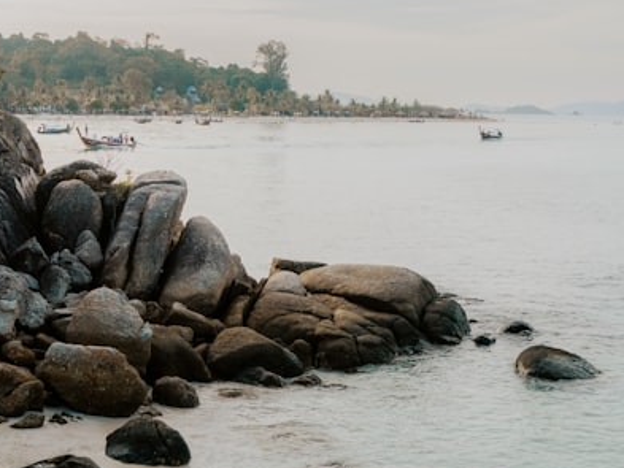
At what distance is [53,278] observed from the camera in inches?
1166

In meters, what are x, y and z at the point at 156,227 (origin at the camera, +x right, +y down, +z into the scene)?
(-5.52, -0.22, 32.48)

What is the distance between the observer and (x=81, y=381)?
2235 centimetres

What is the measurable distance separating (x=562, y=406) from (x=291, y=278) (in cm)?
1012

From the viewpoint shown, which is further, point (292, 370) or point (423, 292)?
point (423, 292)

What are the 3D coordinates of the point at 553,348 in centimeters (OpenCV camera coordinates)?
(748, 356, 3070)

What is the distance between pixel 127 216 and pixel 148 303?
426 cm

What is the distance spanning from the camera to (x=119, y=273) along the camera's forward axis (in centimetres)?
3164

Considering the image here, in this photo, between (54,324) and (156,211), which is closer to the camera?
(54,324)

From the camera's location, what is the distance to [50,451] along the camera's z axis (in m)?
19.7

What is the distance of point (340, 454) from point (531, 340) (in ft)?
48.9

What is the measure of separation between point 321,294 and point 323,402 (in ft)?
25.9

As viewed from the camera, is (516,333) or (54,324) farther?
(516,333)

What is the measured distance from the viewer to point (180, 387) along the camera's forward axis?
2397cm

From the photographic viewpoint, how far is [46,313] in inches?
1046

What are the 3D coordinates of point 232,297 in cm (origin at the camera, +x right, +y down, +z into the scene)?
(-277, 217, 3196)

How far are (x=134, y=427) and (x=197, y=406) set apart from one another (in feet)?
13.6

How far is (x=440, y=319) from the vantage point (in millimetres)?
33086

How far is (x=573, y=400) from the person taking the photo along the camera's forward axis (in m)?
27.2

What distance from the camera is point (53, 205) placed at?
33.3 m

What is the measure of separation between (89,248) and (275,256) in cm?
2029
